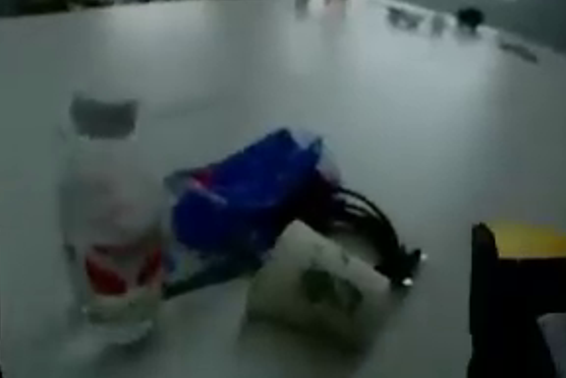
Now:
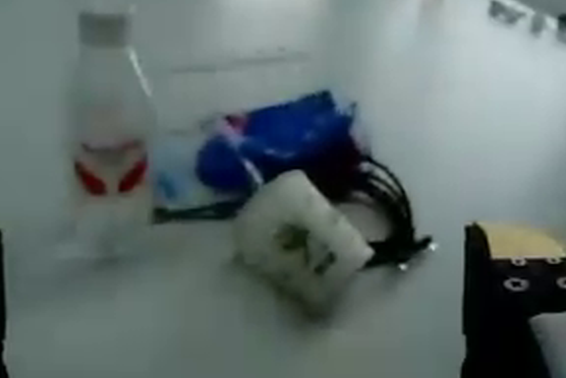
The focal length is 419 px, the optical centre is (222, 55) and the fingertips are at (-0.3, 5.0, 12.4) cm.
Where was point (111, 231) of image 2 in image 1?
[126, 319]
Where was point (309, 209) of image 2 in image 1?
[320, 253]
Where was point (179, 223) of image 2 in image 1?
[187, 294]
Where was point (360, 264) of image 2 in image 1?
[384, 293]
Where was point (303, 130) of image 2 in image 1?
[274, 174]
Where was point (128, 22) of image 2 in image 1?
[133, 108]
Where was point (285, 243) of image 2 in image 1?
[310, 291]
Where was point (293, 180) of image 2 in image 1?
[296, 229]
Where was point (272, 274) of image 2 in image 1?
[301, 323]
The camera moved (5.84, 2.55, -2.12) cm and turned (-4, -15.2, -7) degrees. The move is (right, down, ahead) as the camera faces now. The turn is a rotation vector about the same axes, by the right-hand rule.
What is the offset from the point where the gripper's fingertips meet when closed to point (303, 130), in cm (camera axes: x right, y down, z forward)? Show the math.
Same point in image 1: (274, 174)
Lens distortion: small
Corrected for the turn = (274, 174) rotated by (4, 15.2, 7) degrees = (377, 162)
Parallax in x = 377 - 303 = 74 px
Pixels from centre = 377 - 222 = 155 px
Depth = (focal length · move right - pixels from centre · move ahead) / parallax = (419 · 5.84 - 155 · (-2.12)) / 74 = (2446.96 - (-328.6)) / 74 = 2775.56 / 74 = 37.5 cm
Right of the camera ≈ 7.5 cm
Down from the camera ≈ 6.9 cm
From the fingertips = (right, down, depth) - fingertips = (7.5, 6.9, 37.5) - (-0.3, 5.0, 12.4) = (7.8, 1.9, 25.1) cm
Is that point where the fingertips would close? no
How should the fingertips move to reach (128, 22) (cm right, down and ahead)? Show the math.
Same point in image 1: (133, 108)
Lens distortion: small
Corrected for the turn = (133, 108) rotated by (4, 15.2, 7) degrees = (242, 73)
Parallax in x = 242 - 128 = 114 px
Pixels from centre = 242 - 222 = 20 px
Depth = (focal length · move right - pixels from centre · move ahead) / parallax = (419 · 5.84 - 20 · (-2.12)) / 114 = (2446.96 - (-42.4)) / 114 = 2489.36 / 114 = 21.8 cm
Right of the camera = (x - centre x) · depth / focal length = (128 - 222) · 21.8 / 419 = -4.9 cm
Down from the camera = (y - centre y) · depth / focal length = (22 - 55) · 21.8 / 419 = -1.7 cm
From the fingertips = (right, down, depth) - fingertips = (-4.9, -1.7, 21.8) - (-0.3, 5.0, 12.4) = (-4.6, -6.7, 9.4) cm
Is that point where the fingertips would close? no
